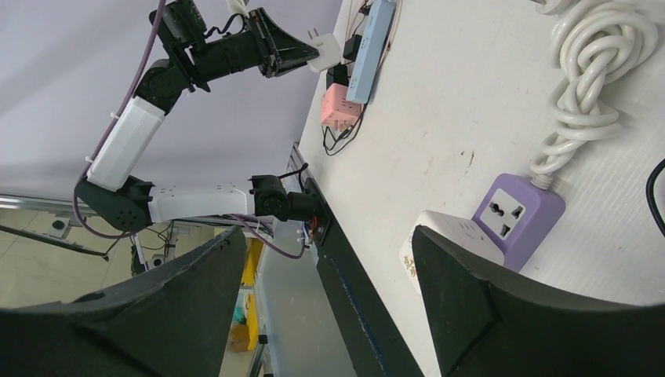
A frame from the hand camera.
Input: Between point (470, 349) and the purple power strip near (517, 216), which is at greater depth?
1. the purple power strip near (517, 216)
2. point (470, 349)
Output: 1
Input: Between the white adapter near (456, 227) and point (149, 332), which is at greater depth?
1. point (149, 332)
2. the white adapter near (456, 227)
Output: 2
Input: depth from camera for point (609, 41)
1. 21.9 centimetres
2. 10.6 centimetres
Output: 1
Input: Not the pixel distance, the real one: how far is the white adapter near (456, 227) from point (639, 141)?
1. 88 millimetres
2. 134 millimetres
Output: 2
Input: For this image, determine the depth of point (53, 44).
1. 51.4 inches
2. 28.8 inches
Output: 2
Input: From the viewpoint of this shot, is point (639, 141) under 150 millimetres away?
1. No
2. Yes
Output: 1
